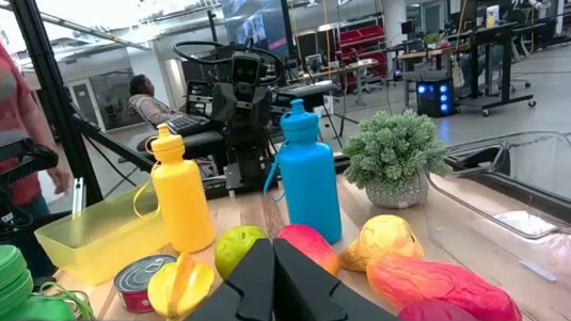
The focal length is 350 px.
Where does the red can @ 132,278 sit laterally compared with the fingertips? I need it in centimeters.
left 14.6 cm

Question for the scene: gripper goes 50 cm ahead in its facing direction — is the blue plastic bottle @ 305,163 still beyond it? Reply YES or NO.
NO

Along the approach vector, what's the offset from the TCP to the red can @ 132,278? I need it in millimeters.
about 283 mm

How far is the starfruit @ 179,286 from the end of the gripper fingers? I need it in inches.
about 11.2 in

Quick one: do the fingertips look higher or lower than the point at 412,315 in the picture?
higher

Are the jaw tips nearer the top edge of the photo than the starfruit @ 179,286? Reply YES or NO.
YES

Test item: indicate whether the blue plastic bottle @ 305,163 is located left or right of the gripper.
right

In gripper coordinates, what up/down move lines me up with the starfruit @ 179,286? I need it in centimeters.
down 16.9 cm

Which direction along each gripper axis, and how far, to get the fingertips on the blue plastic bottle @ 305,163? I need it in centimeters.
right 7.5 cm, then down 6.3 cm, then forward 32.8 cm

